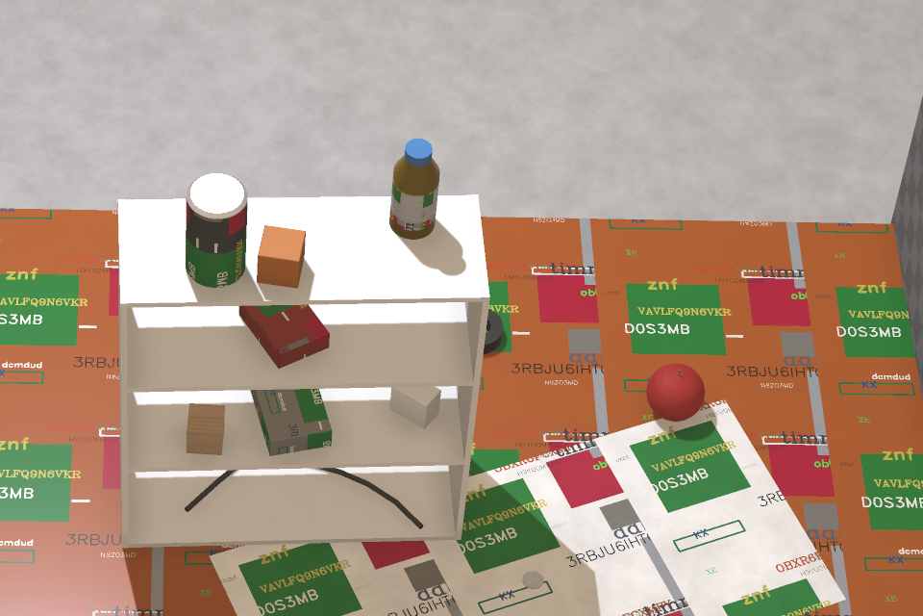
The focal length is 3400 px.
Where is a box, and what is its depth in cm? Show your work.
Location: (292, 420)
Opposite edges: (260, 423), (325, 412)
Apparent size = sqrt((325 - 260)^2 + (423 - 412)^2) = 66 px
Physical size ≈ 7.8 cm
Depth = focal length * physical size / apparent size = 3400 * 7.8 / 66 = 401.8 cm
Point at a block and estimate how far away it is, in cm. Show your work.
Location: (416, 403)
Opposite edges: (390, 404), (438, 408)
Apparent size = sqrt((438 - 390)^2 + (408 - 404)^2) = 48 px
Physical size ≈ 5.8 cm
Depth = focal length * physical size / apparent size = 3400 * 5.8 / 48 = 410.8 cm
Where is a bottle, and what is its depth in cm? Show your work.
Location: (414, 192)
Opposite edges: (393, 187), (438, 191)
Apparent size = sqrt((438 - 393)^2 + (191 - 187)^2) = 45 px
Physical size ≈ 5.0 cm
Depth = focal length * physical size / apparent size = 3400 * 5.0 / 45 = 377.8 cm
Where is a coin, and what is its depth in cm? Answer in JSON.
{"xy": [533, 579], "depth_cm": 405.1}
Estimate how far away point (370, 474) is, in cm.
413.0
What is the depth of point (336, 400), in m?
4.012
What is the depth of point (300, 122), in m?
5.538
